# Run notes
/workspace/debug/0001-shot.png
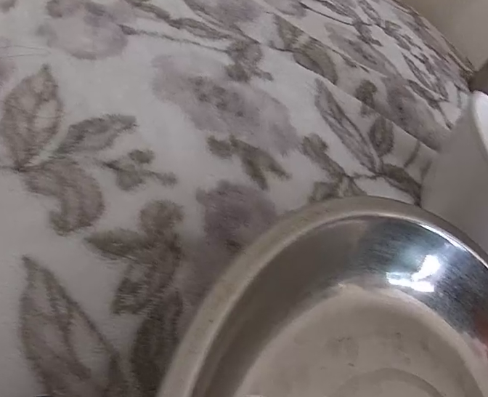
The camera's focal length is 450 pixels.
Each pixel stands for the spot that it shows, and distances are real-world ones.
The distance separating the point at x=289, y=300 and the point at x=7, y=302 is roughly 0.10 m.
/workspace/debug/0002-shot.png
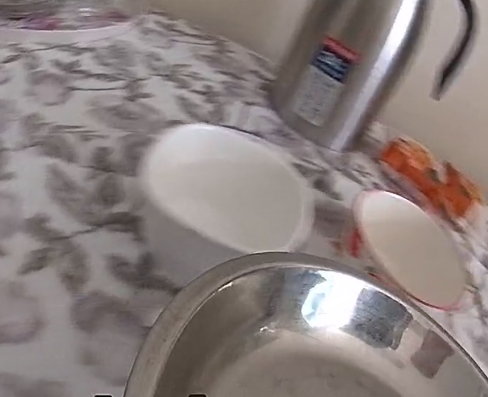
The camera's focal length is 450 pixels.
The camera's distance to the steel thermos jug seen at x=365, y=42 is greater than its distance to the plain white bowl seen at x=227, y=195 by 0.07 m.
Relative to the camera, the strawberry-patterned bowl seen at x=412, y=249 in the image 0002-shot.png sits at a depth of 0.38 m.
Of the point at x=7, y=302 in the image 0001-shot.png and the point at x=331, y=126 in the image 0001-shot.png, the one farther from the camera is the point at x=331, y=126 in the image 0001-shot.png.
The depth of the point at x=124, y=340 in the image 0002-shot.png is 0.25 m.
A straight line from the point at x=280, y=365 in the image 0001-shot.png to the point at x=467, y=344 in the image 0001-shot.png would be 0.12 m long.
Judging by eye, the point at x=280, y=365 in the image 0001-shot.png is 0.15 m from the camera.
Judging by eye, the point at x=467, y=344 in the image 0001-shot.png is 0.20 m from the camera.
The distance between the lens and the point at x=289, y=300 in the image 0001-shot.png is 0.16 m.
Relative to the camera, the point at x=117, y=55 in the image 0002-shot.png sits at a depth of 0.48 m.
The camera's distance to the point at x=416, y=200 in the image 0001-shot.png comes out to 0.25 m.
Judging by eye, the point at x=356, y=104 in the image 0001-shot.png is 0.27 m from the camera.
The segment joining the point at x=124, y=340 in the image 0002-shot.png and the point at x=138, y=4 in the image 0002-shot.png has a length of 0.48 m.
